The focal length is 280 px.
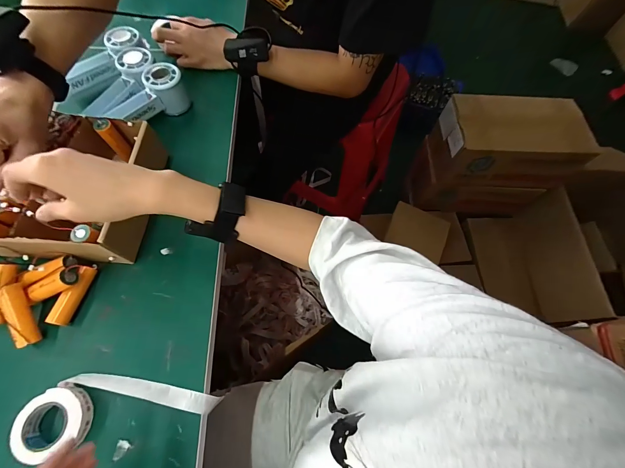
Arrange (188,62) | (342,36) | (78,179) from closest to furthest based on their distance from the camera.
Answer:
(78,179) < (342,36) < (188,62)

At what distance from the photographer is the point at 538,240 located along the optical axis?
3.421 ft

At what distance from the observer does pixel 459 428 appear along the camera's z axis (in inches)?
5.34

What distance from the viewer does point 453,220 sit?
3.537ft

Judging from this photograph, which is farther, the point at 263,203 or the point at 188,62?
the point at 188,62

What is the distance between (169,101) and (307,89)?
246 mm

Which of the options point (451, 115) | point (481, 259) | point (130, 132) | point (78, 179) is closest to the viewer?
point (78, 179)

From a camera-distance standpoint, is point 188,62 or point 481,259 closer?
point 188,62

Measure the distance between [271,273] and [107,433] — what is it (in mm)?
655

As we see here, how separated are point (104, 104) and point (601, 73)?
253.4 centimetres

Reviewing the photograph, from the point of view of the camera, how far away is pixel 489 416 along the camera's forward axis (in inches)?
5.03

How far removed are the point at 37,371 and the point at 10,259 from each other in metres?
0.13

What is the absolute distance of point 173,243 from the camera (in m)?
0.39

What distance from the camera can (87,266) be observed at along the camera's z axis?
0.35m

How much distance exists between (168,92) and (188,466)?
0.51 m

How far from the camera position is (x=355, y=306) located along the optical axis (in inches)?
10.23

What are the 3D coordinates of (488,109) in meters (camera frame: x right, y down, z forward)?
(0.544, -0.386, 0.866)

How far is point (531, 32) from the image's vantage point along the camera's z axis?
1.21 m

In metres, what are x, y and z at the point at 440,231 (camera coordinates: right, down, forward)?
(0.442, -0.007, 0.970)

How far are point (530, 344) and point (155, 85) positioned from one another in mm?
542

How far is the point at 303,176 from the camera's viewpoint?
1285 millimetres

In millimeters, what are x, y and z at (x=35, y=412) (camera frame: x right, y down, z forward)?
(-291, 187, 295)
